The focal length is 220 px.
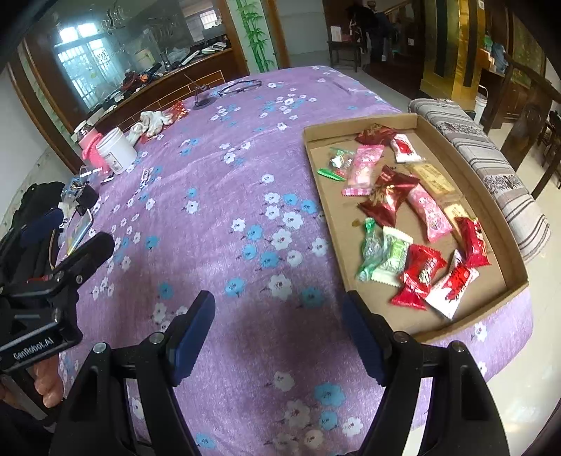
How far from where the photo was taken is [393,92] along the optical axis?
1.802 m

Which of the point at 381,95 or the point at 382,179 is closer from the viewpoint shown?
the point at 382,179

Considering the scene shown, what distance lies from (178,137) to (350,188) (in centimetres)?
42.8

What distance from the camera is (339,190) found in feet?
0.852

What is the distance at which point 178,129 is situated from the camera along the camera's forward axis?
0.479m

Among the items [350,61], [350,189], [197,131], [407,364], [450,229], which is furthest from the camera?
[350,61]

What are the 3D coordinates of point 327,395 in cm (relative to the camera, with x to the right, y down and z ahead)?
(4.2, 13.7, 14.3)

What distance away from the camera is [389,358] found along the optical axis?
0.064 metres

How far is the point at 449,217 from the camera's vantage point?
0.610 ft

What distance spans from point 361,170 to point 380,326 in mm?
210

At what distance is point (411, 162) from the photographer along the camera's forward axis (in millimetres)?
243

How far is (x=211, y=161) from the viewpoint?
0.356 metres

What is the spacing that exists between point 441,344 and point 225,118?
559 millimetres

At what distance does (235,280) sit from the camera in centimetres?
22.9

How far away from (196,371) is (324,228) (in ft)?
0.691

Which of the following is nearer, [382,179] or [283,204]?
[382,179]

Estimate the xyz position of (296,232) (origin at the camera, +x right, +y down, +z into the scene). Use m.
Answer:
(0.020, -0.004, 0.246)

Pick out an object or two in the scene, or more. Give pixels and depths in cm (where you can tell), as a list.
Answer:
- dark red packet [385, 196]: 20.6 cm
- purple flowered tablecloth [228, 196]: 29.9 cm
- shallow cardboard tray [332, 216]
- striped bench [491, 168]
